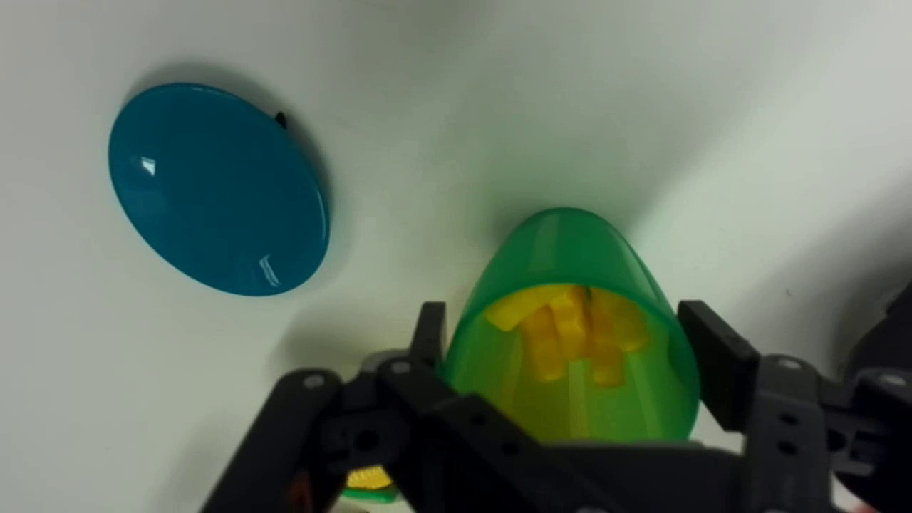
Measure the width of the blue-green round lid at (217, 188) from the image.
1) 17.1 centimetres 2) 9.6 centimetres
2)
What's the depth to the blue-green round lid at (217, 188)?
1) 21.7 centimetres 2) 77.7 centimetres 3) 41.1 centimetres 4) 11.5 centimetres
1)
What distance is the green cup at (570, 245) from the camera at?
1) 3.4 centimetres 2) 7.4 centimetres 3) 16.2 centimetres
3)
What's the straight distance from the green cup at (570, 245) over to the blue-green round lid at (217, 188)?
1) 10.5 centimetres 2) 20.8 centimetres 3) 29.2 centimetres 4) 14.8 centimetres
4)
